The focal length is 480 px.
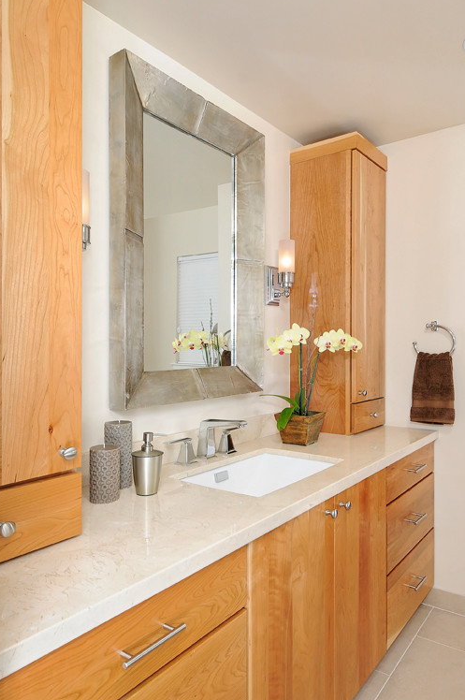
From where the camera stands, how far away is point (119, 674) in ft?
2.78

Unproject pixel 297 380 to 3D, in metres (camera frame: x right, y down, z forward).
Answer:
(0.33, 0.15, 2.45)

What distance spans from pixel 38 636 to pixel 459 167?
253 cm

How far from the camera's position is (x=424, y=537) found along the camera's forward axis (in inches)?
90.3

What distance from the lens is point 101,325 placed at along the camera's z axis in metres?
1.55

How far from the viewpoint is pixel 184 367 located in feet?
5.97

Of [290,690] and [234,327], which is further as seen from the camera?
[234,327]

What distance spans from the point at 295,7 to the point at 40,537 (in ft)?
5.43

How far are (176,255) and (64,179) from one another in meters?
0.78

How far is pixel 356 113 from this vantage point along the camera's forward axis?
2.24 m

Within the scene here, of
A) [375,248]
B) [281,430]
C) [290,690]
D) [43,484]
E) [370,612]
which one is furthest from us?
[375,248]

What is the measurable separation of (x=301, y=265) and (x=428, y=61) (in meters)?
0.99

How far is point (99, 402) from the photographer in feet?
5.04

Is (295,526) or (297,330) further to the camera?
(297,330)

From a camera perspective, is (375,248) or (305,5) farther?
(375,248)

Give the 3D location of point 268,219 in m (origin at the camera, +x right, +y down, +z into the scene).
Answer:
(0.17, -0.63, 2.32)

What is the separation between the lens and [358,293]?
7.64 feet

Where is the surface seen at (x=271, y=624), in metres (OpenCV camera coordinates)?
(0.10, 0.69, 1.22)

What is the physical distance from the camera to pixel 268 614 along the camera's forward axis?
47.5 inches

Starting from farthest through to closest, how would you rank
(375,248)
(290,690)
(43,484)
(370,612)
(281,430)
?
(375,248) > (281,430) > (370,612) > (290,690) > (43,484)

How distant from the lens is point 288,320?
249 centimetres

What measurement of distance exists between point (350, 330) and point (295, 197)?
2.44 ft

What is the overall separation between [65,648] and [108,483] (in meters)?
0.53
